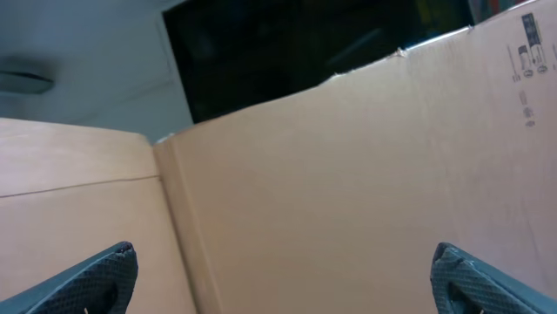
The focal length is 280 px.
### Seen from the camera, which is farther off, the brown cardboard wall at [349, 174] or point [34, 80]?
A) point [34, 80]
B) the brown cardboard wall at [349, 174]
A) point [34, 80]

### From where this photo was taken, how far away is point [282, 83]?
A) 5.37 m
B) 2.52 m
B) 2.52 m

### Straight-line distance, the brown cardboard wall at [349, 174] to point [34, 80]?
A) 2.32 m
B) 3.88 m
B) 3.88 m

